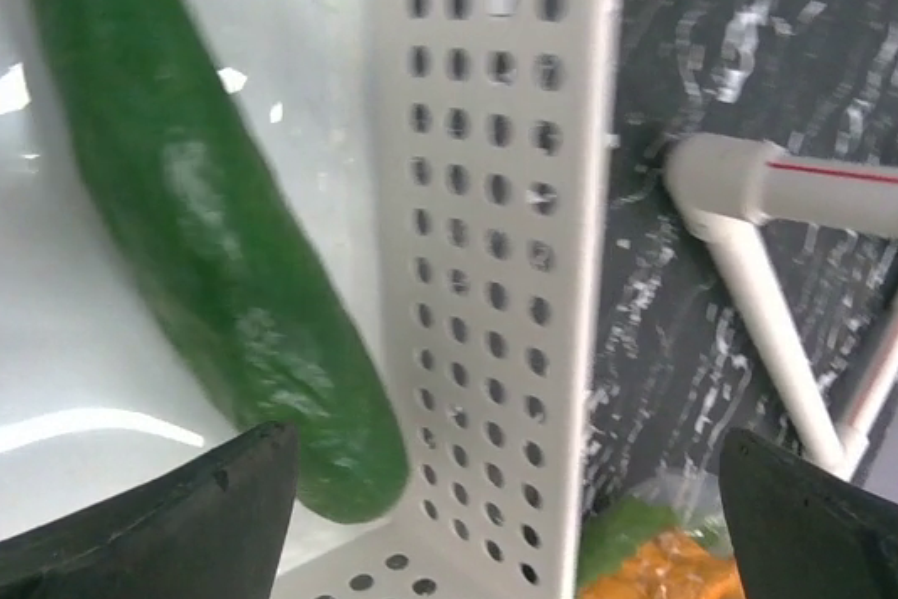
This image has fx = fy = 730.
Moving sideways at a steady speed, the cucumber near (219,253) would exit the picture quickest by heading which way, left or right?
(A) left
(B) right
(A)
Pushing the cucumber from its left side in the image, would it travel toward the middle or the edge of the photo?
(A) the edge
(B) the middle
(B)
